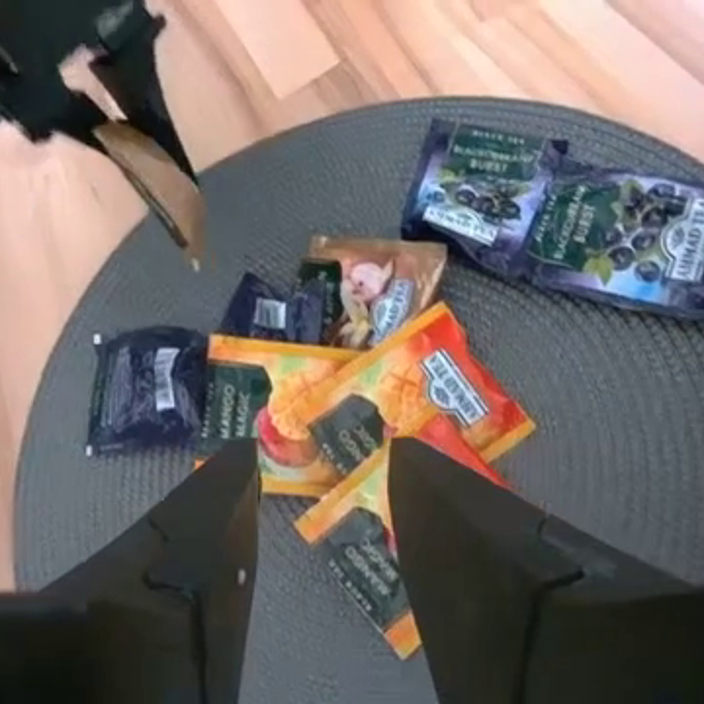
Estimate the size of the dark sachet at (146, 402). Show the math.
Physical span ≈ 6.3 cm
Endpoints: (144, 446), (151, 327)
Span in the image = √((151 − 144)² + (446 − 327)²) = 119 px
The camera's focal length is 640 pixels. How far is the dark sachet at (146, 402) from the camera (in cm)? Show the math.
Distance = focal length × physical span / span in the image = 640 × 6.3 / 119 = 33.9 cm
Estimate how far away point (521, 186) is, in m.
0.287
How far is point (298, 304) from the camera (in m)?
0.295
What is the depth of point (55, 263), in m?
0.383
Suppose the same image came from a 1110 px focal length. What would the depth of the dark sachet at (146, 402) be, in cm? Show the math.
Distance = focal length × physical span / span in the image = 1110 × 6.3 / 119 = 58.8 cm
